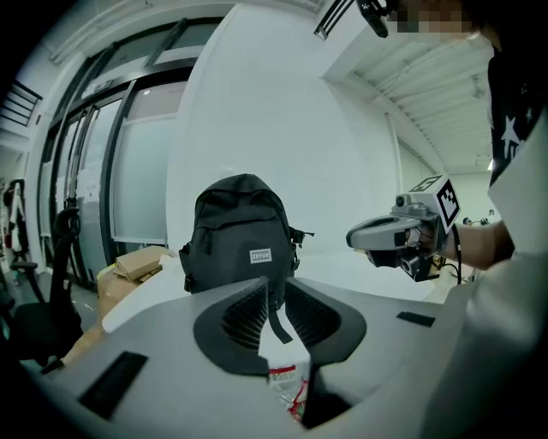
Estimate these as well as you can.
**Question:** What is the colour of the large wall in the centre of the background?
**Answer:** The wall is white.

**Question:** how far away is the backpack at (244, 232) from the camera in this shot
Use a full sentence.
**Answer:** Looking through the camera, the backpack at (244, 232) is about 32.3 centimetres away.

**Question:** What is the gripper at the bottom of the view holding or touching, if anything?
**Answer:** A white packet with red markings

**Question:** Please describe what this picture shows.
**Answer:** A wide-angle view from a gripper shows a black backpack standing on a white surface in an indoor room, with a person at the right holding another grey device and glass doors at the left.

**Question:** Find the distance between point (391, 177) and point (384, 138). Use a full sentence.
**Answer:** The distance separating point (391, 177) and point (384, 138) is roughly 52.0 centimetres.

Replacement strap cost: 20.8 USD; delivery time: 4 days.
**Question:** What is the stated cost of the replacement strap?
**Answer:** The replacement strap costs 20.8 USD.

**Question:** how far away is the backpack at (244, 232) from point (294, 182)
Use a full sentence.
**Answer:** The estimated distance from the backpack at (244, 232) to point (294, 182) is 68.0 centimetres.

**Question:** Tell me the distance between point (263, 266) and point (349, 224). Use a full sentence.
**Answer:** A straight line from point (263, 266) to point (349, 224) would be 103.0 centimetres long.

